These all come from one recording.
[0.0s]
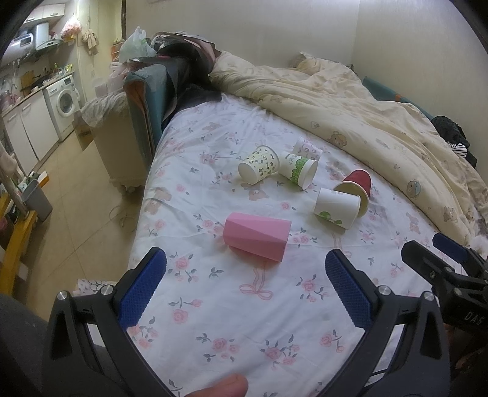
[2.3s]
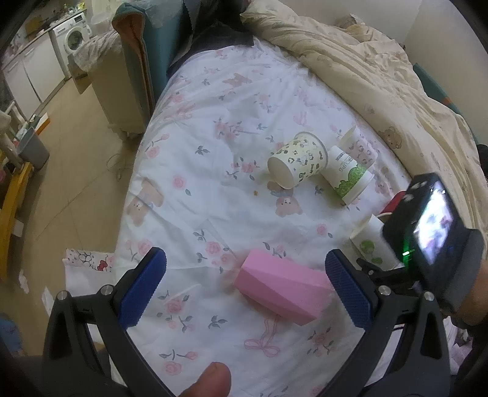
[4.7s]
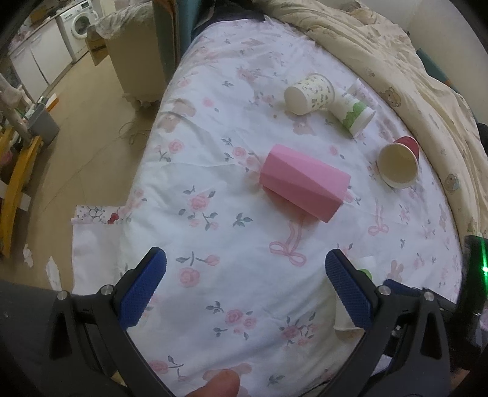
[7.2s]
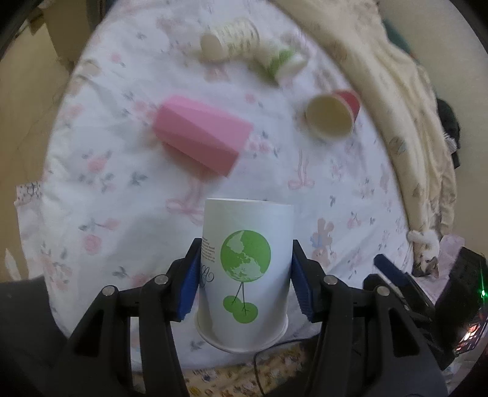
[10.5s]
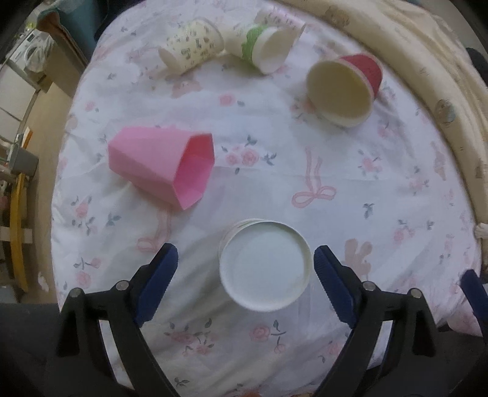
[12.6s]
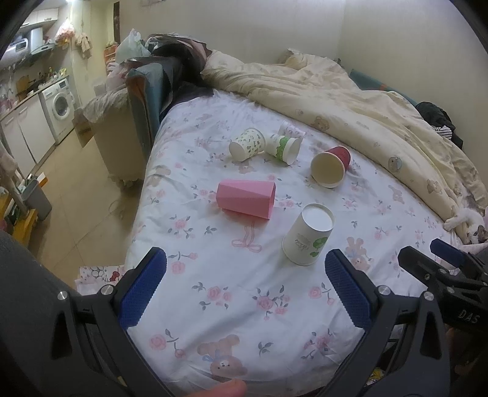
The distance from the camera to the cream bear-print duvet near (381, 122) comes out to 24 in.
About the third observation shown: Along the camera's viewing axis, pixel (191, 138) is 9 in out.
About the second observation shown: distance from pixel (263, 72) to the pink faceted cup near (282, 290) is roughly 19 in
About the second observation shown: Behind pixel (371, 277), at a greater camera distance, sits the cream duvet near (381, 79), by 11 in.
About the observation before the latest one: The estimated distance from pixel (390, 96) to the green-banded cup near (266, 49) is 9 in.
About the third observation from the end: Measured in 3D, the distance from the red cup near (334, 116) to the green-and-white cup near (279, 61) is 5 in.
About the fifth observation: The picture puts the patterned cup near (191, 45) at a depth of 7 in.
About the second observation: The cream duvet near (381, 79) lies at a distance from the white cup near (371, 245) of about 25 in.
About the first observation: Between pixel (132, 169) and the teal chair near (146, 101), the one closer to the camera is the teal chair near (146, 101).
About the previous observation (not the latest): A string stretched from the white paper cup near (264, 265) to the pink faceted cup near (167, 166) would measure 4 in.
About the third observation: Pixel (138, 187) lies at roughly 8 in from the camera.
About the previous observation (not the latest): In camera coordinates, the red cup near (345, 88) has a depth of 6 in.
